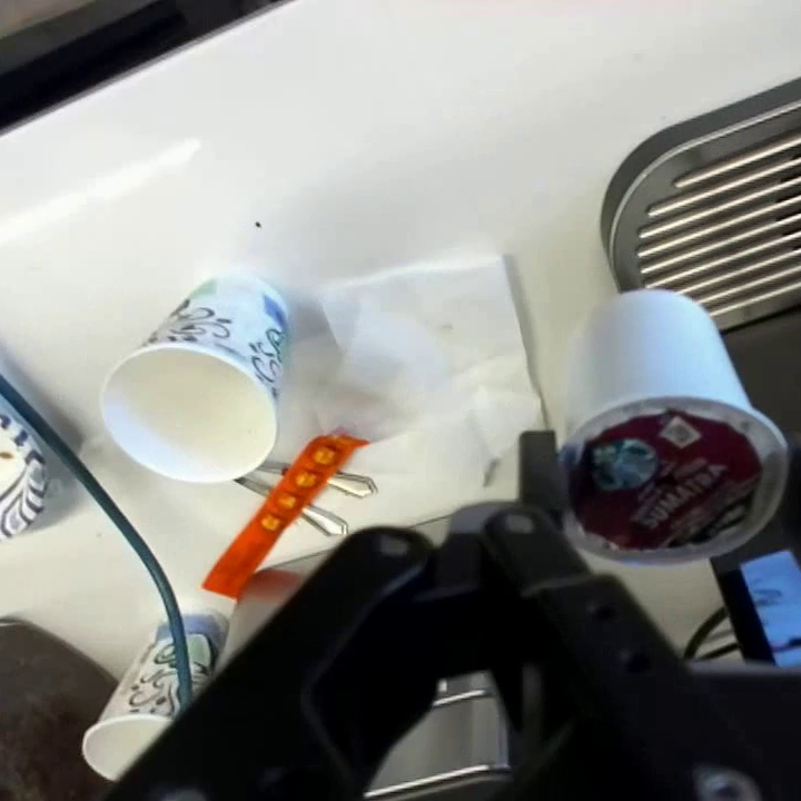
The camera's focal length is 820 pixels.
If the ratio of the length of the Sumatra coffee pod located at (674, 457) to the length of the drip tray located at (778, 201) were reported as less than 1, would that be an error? no
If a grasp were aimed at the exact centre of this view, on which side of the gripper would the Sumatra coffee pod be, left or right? right
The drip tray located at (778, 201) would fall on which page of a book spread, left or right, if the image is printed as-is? right
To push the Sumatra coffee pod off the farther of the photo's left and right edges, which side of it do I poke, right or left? right
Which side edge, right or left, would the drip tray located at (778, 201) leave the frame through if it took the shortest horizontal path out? right
